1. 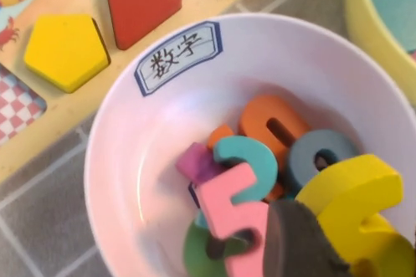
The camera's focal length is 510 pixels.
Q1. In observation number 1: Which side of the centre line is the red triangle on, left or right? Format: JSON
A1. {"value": "left"}

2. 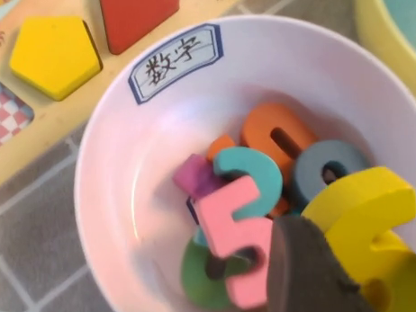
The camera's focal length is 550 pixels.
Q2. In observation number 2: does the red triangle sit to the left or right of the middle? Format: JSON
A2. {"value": "left"}

